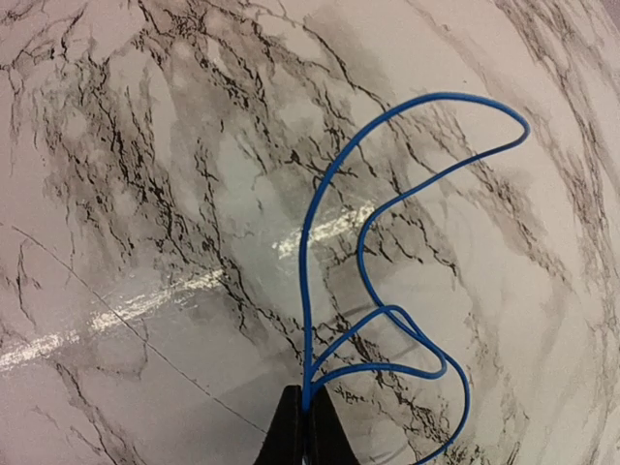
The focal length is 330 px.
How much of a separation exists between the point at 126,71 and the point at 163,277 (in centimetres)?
8.5

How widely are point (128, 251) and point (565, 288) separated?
0.20 meters

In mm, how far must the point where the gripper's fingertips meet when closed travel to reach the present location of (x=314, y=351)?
22

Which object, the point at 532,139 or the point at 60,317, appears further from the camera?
the point at 532,139

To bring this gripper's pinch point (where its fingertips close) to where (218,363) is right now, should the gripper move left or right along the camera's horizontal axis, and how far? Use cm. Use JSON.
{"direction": "left", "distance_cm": 3.0}

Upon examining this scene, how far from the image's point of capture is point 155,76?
0.12 meters

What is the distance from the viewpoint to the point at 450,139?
0.13 m

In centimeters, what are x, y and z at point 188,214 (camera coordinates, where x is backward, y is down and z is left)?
(-11.2, -0.5, 4.0)

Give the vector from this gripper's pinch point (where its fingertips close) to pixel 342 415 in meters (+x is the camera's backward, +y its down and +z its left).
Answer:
(-0.019, 0.018, -0.014)

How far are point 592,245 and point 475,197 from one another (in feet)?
0.32

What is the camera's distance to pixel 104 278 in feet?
0.34

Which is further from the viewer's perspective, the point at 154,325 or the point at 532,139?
the point at 532,139

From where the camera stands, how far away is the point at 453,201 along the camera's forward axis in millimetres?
129

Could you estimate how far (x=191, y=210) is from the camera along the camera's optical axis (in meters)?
0.11

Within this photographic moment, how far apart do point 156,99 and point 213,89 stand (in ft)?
0.07

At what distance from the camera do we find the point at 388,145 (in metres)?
0.13

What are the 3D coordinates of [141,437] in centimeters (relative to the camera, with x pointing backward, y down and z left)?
(-10.0, 7.8, 6.0)

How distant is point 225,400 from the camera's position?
107 millimetres

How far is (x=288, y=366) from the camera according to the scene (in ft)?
0.37

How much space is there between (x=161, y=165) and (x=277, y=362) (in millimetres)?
82

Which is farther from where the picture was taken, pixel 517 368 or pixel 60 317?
pixel 517 368

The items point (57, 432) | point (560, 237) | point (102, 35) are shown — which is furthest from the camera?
point (560, 237)

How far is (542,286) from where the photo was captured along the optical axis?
0.436 feet

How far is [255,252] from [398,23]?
12.6 cm

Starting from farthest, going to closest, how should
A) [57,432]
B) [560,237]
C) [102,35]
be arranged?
[560,237], [102,35], [57,432]

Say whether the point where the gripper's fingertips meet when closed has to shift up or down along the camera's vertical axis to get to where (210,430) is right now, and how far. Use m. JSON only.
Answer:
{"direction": "down", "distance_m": 0.021}

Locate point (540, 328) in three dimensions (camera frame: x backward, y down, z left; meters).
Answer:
(-0.131, 0.048, -0.117)
